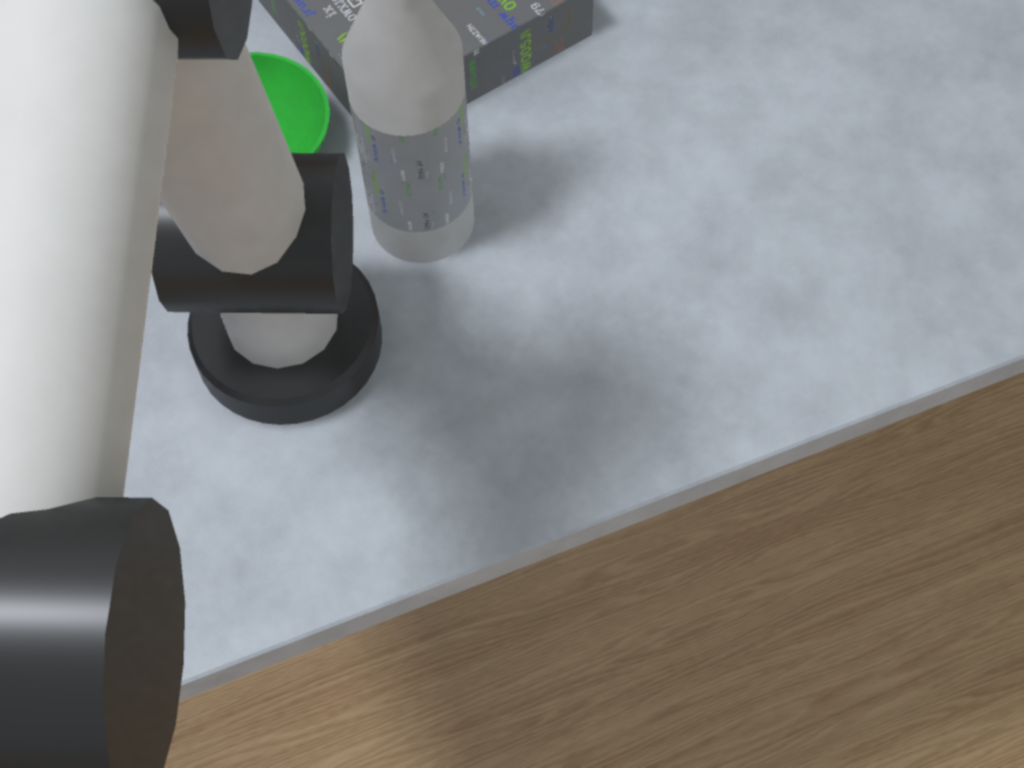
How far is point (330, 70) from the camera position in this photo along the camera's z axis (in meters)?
1.129

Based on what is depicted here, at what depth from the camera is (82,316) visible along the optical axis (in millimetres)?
506

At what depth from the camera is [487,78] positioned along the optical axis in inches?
44.90

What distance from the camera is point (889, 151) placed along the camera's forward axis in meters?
1.124

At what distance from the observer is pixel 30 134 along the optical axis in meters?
0.521

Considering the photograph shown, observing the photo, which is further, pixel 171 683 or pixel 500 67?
pixel 500 67

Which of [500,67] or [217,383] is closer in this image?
[217,383]

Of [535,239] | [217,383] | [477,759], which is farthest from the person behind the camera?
[477,759]

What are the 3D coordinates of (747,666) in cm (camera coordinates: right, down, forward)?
(28.1, 33.7, 178.2)

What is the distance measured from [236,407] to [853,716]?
1.014m

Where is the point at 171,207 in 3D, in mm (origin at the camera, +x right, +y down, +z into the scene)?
(-183, -95, 803)

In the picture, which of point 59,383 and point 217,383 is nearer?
point 59,383

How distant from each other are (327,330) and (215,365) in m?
0.079

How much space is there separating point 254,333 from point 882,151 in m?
0.492

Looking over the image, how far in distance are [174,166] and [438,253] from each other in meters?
0.363

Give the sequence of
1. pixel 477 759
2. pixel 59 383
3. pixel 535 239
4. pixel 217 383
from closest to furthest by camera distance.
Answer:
pixel 59 383 < pixel 217 383 < pixel 535 239 < pixel 477 759

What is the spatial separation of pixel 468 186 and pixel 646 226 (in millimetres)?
140

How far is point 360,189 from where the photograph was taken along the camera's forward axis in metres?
1.116

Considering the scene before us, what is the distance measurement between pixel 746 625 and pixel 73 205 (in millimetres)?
1406

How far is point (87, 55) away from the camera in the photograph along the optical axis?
536mm

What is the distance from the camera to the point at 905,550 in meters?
1.848

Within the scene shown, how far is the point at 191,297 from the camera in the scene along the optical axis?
2.970ft

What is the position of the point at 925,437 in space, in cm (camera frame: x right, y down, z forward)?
(53.1, 6.9, 191.9)
